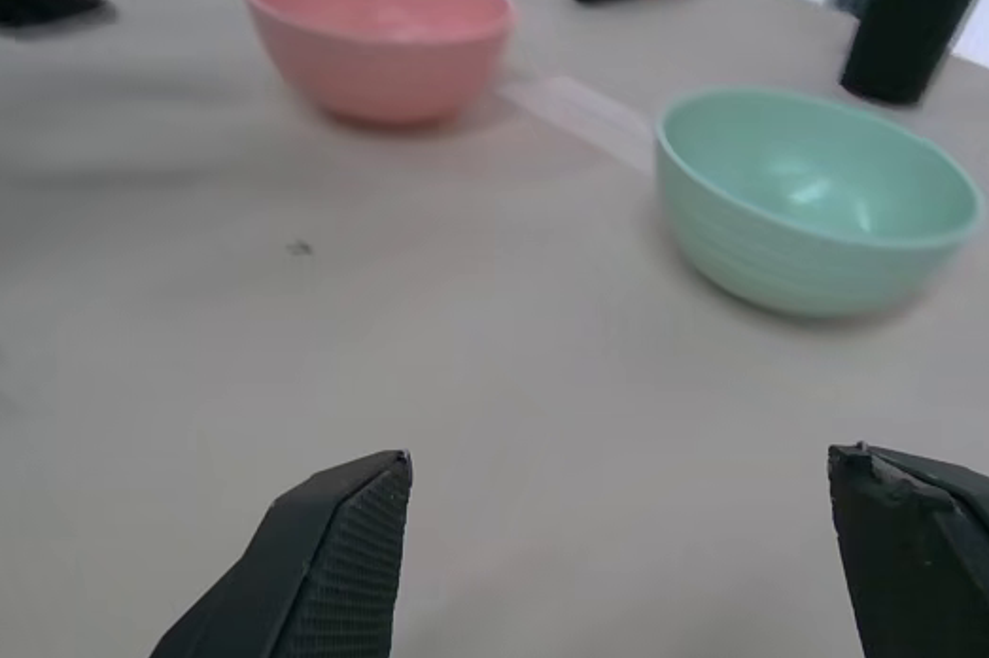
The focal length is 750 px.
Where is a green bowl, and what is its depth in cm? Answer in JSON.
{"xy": [806, 203], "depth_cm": 34.5}
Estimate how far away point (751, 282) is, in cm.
28.0
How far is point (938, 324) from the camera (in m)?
0.311
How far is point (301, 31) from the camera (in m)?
0.316
